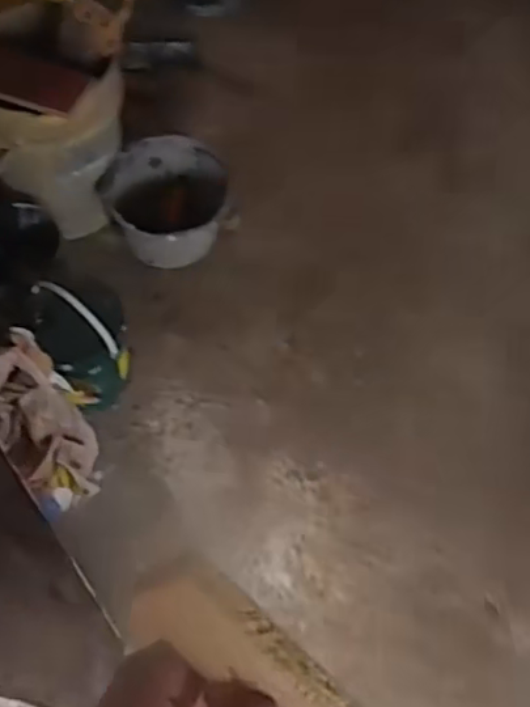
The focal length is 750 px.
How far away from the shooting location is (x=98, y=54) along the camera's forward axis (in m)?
1.310

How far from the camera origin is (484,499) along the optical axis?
4.459ft

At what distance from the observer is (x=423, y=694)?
4.265ft

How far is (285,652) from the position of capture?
1.117 ft

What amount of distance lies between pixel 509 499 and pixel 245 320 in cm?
58.2

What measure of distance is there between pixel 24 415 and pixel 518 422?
2.754ft

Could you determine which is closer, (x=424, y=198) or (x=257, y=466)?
(x=257, y=466)

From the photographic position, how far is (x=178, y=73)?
6.161 ft

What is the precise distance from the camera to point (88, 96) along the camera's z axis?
4.099ft

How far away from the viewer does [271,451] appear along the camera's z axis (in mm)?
1431

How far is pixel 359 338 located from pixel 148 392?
42.4 centimetres

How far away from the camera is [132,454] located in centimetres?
138.8

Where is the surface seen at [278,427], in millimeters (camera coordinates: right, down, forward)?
(21, 137, 1452)

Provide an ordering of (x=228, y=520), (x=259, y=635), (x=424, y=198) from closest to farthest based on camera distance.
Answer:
(x=259, y=635)
(x=228, y=520)
(x=424, y=198)

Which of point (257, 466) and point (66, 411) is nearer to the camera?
point (66, 411)

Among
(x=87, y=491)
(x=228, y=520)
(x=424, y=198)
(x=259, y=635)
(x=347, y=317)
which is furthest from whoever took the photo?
(x=424, y=198)

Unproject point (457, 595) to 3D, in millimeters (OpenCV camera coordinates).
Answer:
(312, 395, 1335)

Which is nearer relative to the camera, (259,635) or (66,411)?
(259,635)

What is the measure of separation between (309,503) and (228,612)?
1082 millimetres

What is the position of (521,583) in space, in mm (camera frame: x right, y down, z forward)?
(409, 366, 1316)

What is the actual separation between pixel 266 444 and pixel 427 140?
0.896 metres

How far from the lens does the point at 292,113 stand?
4.693 feet

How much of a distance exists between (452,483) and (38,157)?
3.081ft
